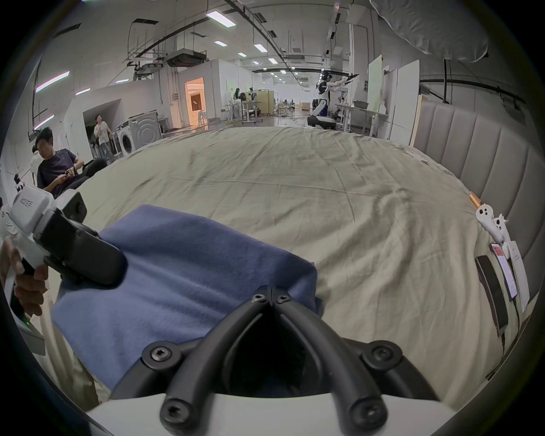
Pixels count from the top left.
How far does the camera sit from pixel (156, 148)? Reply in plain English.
Measured from the camera, pixel (156, 148) is 69.5 centimetres away.
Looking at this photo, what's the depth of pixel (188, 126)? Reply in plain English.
In camera coordinates, pixel (188, 126) has a depth of 568.9 centimetres.
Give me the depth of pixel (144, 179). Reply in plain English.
The range from the camera to pixel (144, 179) is 34.4 centimetres.
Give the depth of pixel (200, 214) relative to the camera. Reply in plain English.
Pixel (200, 214) sits 22.1 centimetres from the camera.
